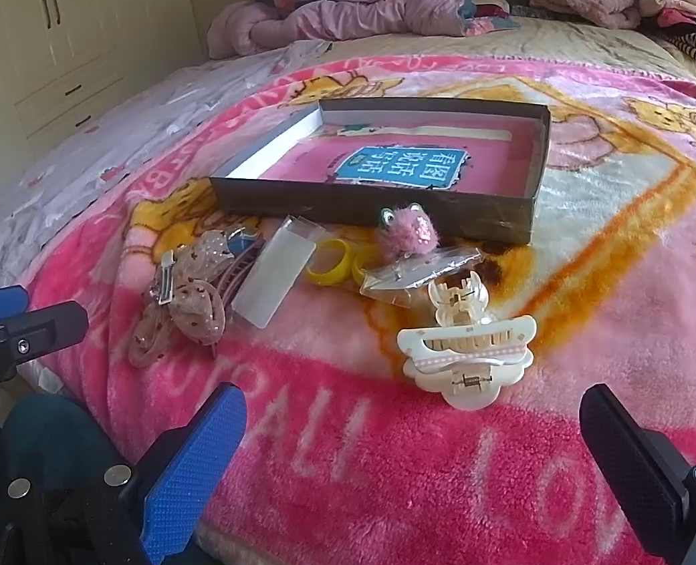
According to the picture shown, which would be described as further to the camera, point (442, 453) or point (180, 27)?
point (180, 27)

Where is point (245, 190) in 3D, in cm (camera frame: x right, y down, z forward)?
(-9.7, -8.4, 36.9)

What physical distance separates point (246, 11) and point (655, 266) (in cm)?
179.3

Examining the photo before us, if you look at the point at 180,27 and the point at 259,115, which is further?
the point at 180,27

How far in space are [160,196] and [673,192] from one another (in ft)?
1.99

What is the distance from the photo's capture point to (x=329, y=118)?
20.98 inches

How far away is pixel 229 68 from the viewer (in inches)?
48.21

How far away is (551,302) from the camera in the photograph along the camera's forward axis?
23.8cm

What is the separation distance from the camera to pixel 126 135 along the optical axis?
2.665ft

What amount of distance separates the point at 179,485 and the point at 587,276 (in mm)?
262

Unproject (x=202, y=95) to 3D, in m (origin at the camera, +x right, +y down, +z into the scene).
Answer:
(-0.401, -0.484, 0.959)

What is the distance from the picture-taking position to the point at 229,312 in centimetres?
29.7

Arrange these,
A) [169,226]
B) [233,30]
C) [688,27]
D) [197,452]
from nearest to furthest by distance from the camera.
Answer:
[197,452] < [169,226] < [688,27] < [233,30]

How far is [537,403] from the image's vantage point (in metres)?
0.19

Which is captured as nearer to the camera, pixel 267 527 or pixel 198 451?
pixel 198 451

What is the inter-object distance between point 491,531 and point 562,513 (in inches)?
1.39

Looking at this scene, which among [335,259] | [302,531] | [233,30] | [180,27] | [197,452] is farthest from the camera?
[180,27]

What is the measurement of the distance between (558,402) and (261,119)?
607mm

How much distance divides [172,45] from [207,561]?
308.5cm

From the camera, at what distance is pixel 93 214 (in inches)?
20.18

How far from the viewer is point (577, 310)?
0.23m

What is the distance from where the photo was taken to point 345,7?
1292 millimetres

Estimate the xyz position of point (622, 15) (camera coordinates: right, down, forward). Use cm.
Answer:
(108.5, -112.8, 114.2)
